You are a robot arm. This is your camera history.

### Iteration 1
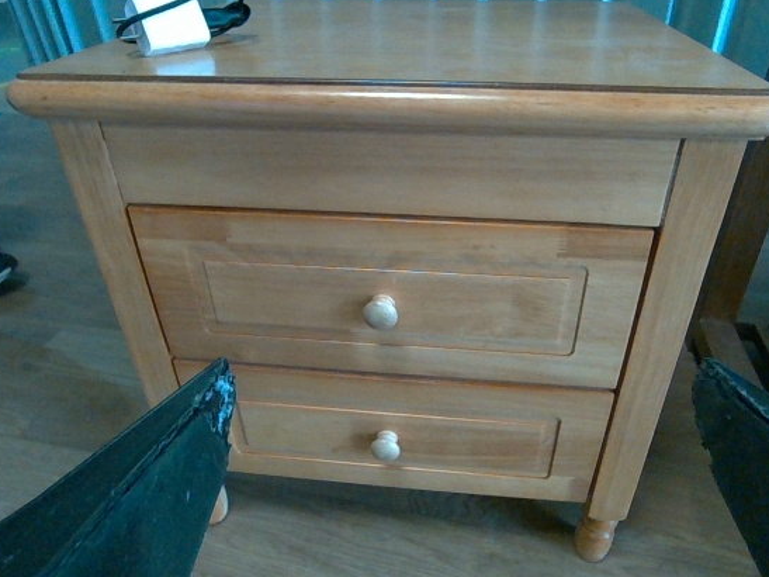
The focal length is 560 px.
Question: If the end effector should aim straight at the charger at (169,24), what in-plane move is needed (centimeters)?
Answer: Left by 17.5 centimeters / up by 0.9 centimeters.

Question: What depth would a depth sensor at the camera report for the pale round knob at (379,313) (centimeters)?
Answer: ~40.4 centimeters.

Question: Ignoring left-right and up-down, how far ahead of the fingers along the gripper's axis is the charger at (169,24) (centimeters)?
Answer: ~33.7 centimeters.


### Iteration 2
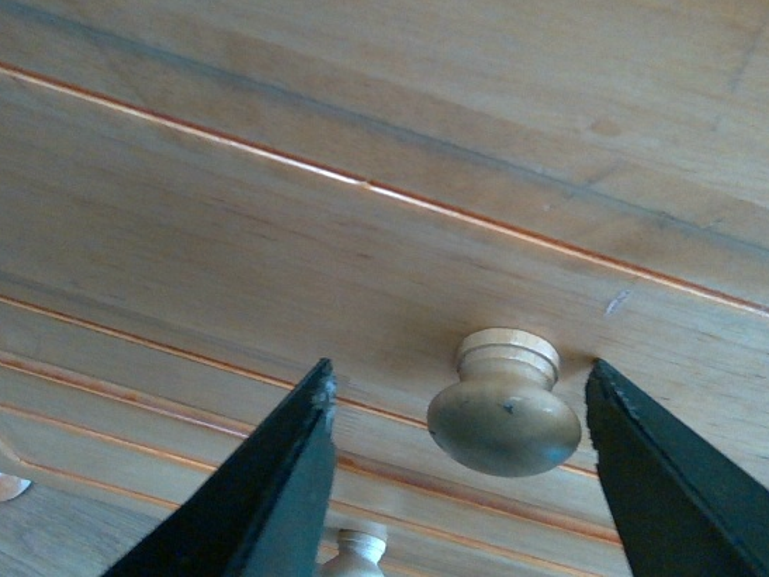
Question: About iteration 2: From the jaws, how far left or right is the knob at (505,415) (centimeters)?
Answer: Right by 0.7 centimeters.


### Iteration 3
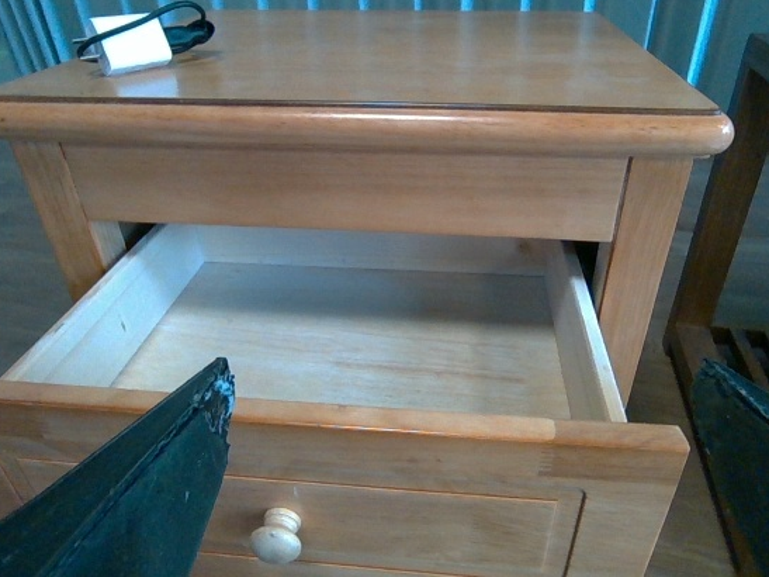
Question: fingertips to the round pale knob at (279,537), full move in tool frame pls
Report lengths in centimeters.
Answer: Left by 6.9 centimeters / down by 18.1 centimeters / forward by 8.3 centimeters.


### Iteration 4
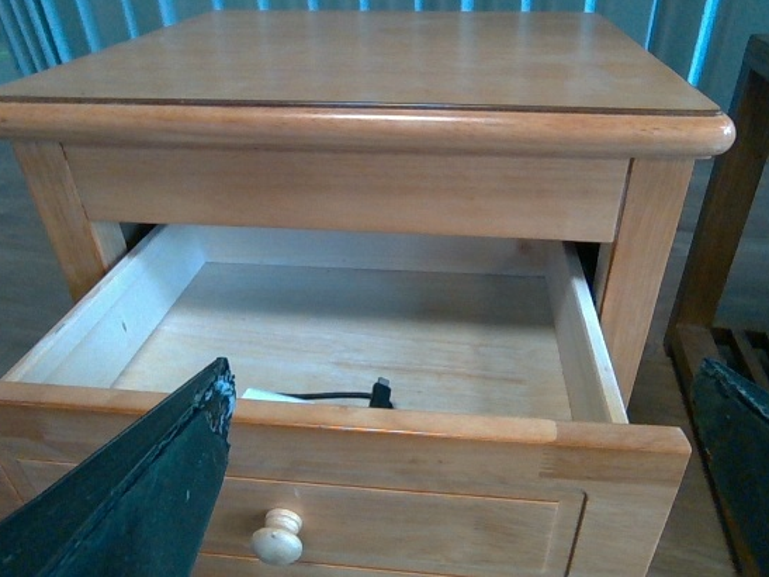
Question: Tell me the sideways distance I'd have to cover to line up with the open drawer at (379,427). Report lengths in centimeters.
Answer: Left by 2.1 centimeters.

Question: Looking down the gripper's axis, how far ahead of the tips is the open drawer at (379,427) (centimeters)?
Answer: ~9.5 centimeters.


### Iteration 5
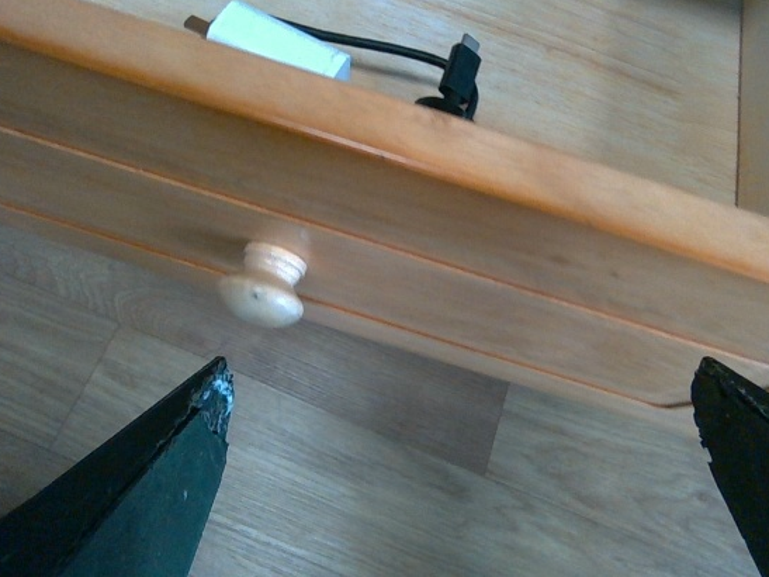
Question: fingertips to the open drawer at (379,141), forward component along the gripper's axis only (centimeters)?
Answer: ~1.9 centimeters.

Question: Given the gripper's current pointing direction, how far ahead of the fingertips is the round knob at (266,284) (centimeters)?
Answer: ~4.8 centimeters.

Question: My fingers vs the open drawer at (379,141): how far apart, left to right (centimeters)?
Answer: Left by 1.3 centimeters.

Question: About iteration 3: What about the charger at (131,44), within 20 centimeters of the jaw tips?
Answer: No.

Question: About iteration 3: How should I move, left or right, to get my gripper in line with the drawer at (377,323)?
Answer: Left.

